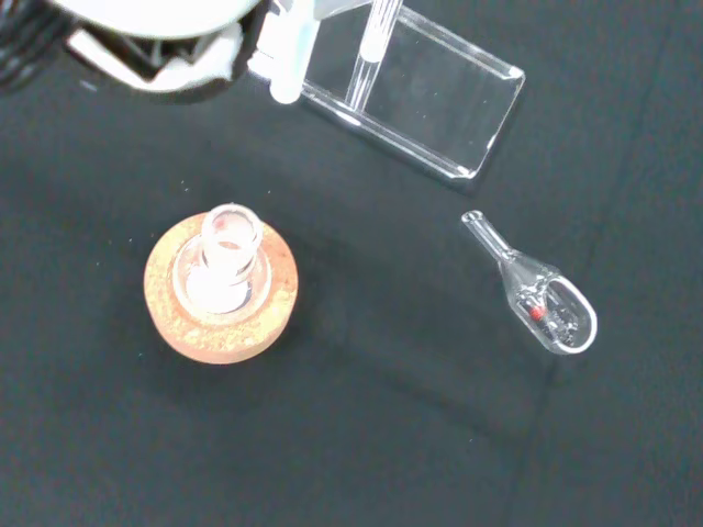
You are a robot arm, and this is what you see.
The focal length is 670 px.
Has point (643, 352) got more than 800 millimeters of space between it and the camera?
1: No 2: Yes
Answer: 1
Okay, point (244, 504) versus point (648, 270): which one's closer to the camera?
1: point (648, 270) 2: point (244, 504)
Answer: 2
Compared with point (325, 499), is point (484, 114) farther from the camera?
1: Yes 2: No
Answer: 1
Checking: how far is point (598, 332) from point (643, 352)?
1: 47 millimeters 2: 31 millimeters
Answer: 2
